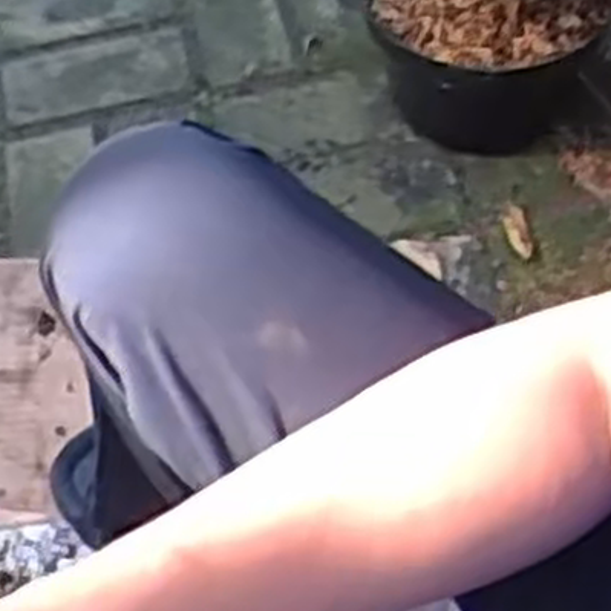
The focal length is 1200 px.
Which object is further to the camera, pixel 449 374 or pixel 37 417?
pixel 37 417

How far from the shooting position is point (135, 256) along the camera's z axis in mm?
448

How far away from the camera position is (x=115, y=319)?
1.495 feet

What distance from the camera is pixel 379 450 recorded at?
1.349 feet

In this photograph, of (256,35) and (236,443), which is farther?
(256,35)

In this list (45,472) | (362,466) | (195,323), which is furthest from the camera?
(45,472)

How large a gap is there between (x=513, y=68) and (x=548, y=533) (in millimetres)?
601

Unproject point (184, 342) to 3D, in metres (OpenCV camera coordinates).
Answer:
(-0.046, 0.014, 0.454)

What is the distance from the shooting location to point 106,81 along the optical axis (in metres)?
1.164

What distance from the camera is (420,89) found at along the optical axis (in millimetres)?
1008

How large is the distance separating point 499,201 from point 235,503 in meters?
0.724

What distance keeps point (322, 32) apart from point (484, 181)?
0.238 metres

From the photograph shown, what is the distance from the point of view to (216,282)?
450 millimetres

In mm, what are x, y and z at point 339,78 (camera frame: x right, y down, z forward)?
(33, -221, 1155)

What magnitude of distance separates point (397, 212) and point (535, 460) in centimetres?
66.5

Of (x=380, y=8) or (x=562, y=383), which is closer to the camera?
(x=562, y=383)

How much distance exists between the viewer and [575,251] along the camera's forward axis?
1.036 meters

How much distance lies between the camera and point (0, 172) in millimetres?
1119

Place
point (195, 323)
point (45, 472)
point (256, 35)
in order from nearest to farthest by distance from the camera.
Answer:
point (195, 323) → point (45, 472) → point (256, 35)

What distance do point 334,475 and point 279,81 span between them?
0.807 metres

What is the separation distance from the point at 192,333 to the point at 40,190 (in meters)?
0.695

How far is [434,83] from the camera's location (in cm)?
99.2

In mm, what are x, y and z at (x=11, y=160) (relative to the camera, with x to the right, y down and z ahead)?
(-281, -138, 1124)
